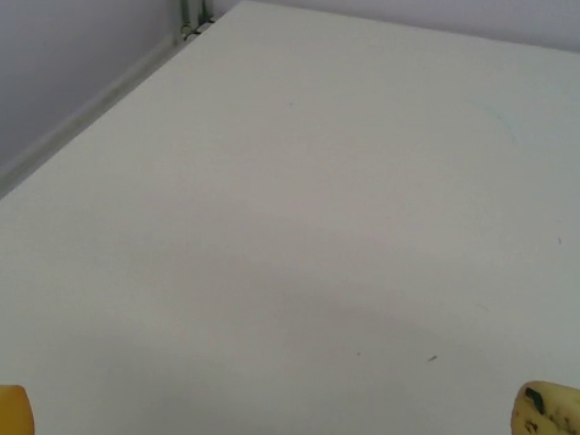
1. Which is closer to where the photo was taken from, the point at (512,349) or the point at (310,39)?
point at (512,349)
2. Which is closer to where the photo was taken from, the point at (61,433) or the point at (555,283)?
point at (61,433)
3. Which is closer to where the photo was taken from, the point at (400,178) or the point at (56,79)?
point at (400,178)
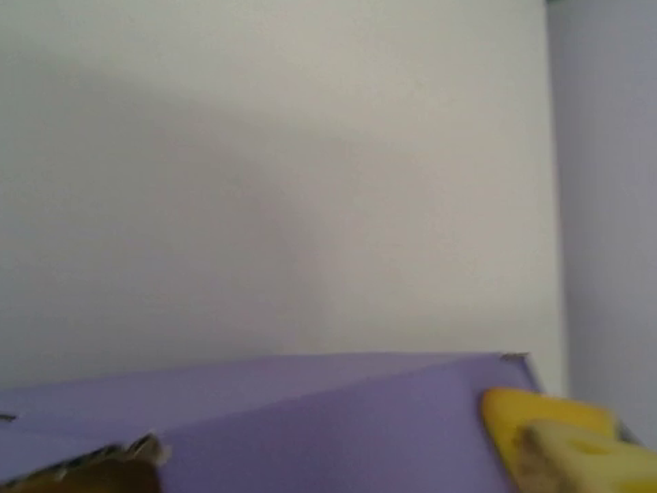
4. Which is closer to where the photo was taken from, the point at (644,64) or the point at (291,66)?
point at (291,66)
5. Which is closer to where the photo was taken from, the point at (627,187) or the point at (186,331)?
point at (186,331)
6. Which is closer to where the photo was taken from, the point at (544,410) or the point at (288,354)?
point at (544,410)
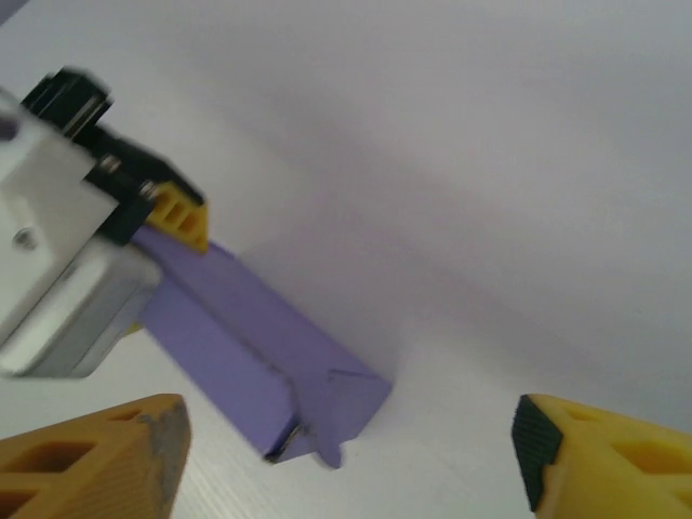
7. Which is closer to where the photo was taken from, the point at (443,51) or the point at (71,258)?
point at (71,258)
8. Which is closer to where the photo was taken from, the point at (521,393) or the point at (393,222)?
point at (521,393)
